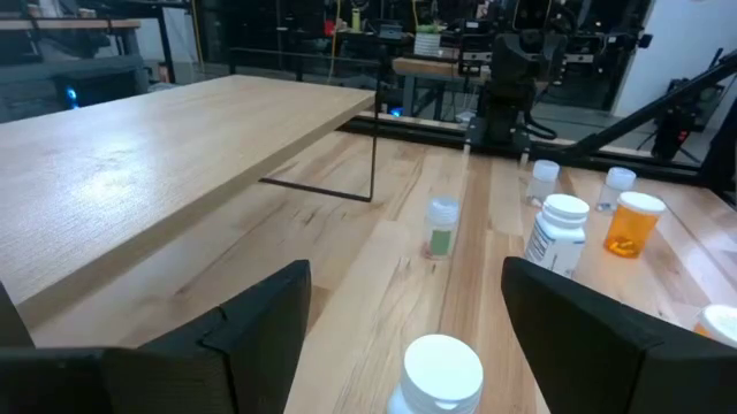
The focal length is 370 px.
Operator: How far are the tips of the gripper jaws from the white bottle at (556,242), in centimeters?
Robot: 29.1
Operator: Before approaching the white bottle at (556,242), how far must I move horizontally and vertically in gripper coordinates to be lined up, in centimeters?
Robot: right: 16.3; down: 9.1
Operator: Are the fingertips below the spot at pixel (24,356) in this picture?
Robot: no
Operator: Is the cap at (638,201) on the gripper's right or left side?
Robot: right
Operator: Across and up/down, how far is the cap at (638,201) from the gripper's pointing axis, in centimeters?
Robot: right: 28.5; down: 7.5
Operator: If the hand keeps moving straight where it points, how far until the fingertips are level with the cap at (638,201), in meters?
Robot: 0.295
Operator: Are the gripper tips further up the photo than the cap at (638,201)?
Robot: no
